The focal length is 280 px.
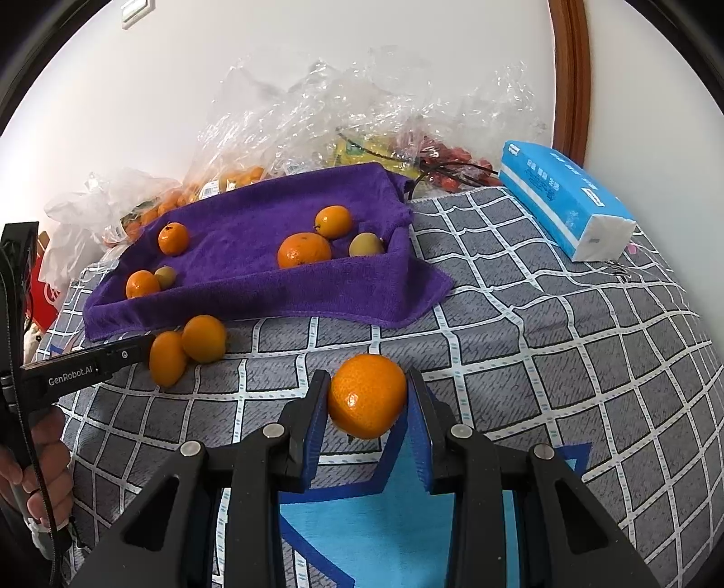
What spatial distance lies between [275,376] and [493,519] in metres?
0.142

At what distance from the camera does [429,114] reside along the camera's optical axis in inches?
11.54

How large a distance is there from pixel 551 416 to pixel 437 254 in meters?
0.155

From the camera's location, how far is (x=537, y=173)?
8.54 inches

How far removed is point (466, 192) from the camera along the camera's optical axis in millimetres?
307

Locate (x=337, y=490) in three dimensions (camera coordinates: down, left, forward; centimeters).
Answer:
(8.8, 1.4, 11.3)

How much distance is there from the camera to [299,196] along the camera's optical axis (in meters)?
0.328

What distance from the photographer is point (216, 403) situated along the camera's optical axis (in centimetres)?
15.4

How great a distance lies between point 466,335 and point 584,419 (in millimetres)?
87

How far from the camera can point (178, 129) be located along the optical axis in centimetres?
35.5

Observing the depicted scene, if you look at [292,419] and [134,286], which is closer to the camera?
[292,419]

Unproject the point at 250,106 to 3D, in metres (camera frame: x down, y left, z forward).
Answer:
(-0.317, 0.184, 0.326)

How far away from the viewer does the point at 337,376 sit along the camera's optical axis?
0.370 feet

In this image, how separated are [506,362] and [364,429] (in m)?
0.089

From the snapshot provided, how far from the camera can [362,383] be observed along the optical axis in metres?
0.105

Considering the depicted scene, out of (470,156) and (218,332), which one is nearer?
(218,332)

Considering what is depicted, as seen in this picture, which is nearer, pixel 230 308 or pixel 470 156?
pixel 230 308
